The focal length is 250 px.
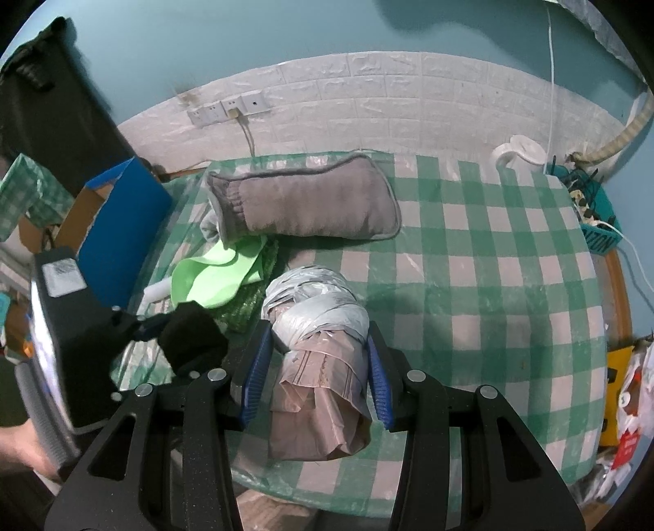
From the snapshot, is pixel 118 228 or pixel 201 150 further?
pixel 201 150

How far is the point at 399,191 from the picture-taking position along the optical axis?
0.292m

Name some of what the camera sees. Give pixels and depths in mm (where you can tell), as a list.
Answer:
- teal basket [593, 213]
- grey fleece pouch [311, 204]: 238 mm
- light green cloth [213, 278]: 265 mm

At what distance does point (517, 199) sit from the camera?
24.3cm

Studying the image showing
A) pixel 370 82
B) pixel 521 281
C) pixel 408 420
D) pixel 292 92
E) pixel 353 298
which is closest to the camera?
pixel 408 420

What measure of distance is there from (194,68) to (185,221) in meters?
0.676

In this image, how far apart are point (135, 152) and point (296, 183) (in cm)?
128.2

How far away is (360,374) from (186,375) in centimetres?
13.2

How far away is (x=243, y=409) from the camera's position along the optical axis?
0.066 meters

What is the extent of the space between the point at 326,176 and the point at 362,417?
0.237 metres

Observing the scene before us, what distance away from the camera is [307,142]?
821 mm

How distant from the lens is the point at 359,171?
27.5 cm

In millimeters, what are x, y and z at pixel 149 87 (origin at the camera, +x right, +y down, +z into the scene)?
(-646, -686, 635)

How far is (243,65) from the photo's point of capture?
1.870ft

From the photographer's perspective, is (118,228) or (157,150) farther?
(157,150)

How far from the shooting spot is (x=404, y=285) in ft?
0.809

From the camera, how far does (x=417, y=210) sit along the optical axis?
279mm

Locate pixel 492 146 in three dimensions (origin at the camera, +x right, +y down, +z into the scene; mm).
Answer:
(570, -382, 606)
